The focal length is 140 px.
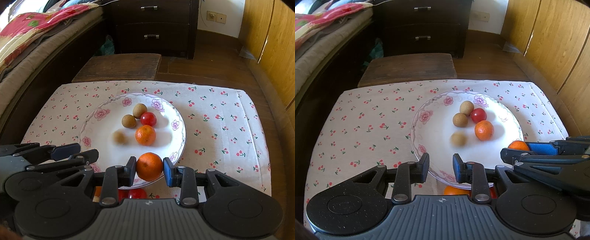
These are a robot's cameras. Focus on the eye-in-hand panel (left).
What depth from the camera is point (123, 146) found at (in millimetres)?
236

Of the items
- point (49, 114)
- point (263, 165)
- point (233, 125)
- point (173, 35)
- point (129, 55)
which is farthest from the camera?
point (173, 35)

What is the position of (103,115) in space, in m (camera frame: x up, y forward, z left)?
(0.025, 0.264, 0.091)

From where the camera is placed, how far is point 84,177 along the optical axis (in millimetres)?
75

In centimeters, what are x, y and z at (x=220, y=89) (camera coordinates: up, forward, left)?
(9.6, 29.5, -17.5)

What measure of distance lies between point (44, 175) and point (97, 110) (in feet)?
0.627

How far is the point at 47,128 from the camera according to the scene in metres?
0.279

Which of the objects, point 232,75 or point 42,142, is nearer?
point 42,142

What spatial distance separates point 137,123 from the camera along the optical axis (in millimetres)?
258

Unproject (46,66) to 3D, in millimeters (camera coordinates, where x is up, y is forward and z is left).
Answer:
(221, 351, 365)

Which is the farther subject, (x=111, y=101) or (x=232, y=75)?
(x=232, y=75)

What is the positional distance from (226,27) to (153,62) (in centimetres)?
101.9

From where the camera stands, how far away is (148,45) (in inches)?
30.61

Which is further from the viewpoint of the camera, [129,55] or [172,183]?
[129,55]

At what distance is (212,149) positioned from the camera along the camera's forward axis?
0.221m

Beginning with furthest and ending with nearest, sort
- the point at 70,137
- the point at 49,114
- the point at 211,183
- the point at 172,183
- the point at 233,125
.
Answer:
1. the point at 49,114
2. the point at 70,137
3. the point at 233,125
4. the point at 172,183
5. the point at 211,183

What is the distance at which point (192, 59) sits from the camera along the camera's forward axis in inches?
31.85

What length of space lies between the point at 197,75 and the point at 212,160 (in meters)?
0.653

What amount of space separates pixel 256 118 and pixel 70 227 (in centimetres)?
34.7

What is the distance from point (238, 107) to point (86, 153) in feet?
1.024

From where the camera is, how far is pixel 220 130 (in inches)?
9.44

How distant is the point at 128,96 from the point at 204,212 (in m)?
0.255

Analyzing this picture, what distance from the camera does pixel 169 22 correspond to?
62.0 cm
